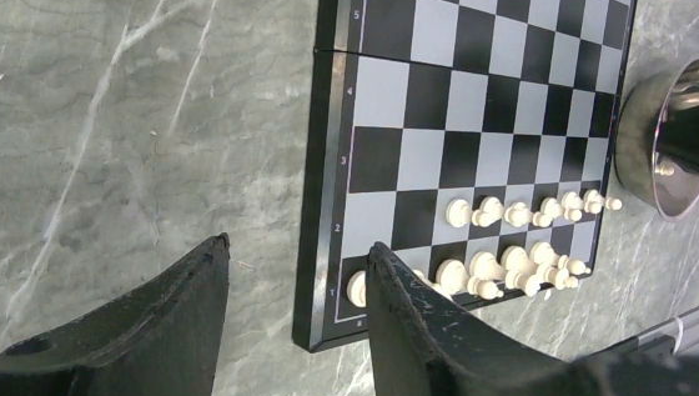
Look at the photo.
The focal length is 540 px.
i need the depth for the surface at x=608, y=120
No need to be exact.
That's 16 inches.

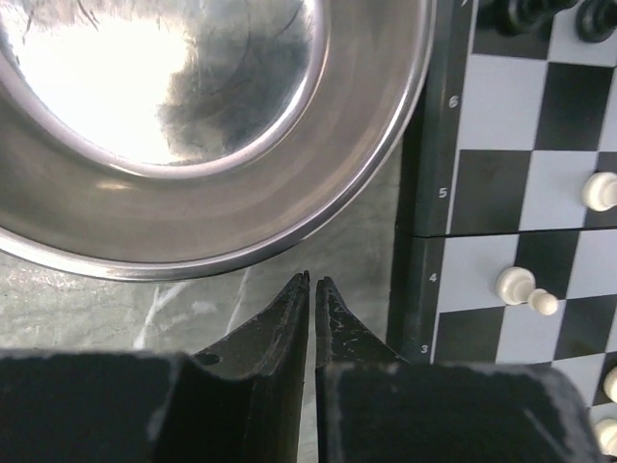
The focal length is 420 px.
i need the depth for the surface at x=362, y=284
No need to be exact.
That's 7 inches.

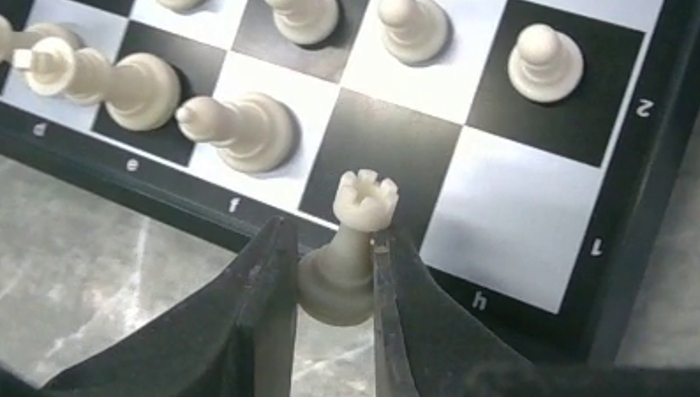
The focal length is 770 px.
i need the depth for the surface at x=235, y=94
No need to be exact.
That's 8 inches.

